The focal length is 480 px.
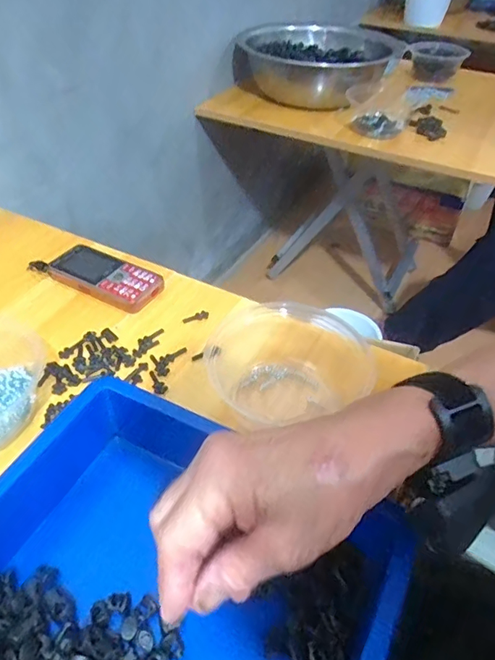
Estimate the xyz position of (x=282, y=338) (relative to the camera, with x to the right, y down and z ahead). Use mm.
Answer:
(36, 9, 490)

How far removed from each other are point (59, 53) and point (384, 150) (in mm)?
569

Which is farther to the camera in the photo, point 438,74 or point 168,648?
point 438,74

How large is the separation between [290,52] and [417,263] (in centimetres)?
69.3

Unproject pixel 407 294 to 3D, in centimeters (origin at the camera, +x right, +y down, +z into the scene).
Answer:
(42.1, -9.3, 125.9)

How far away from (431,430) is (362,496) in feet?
0.17

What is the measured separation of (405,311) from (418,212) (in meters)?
0.65

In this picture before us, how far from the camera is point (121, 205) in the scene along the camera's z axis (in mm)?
905

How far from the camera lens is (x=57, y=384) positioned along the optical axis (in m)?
0.43

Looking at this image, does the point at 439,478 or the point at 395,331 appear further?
the point at 395,331

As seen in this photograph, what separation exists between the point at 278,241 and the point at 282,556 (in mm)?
1353

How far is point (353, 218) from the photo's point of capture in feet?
4.03

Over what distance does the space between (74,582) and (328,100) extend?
3.232ft

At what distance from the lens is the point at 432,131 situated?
92.0 cm

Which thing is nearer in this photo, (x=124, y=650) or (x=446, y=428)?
(x=446, y=428)

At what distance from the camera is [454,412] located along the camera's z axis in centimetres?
25.4

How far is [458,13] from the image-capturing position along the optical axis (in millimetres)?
1729

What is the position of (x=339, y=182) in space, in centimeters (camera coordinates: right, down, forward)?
(22.8, -36.9, 119.0)

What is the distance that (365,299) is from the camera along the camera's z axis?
55.29 inches

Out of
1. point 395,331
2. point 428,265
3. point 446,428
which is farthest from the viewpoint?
point 428,265

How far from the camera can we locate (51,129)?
718 mm

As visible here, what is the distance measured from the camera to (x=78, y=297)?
0.53 metres

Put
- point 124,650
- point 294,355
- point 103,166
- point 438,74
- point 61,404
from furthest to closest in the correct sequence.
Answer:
point 438,74 > point 103,166 > point 294,355 > point 61,404 > point 124,650
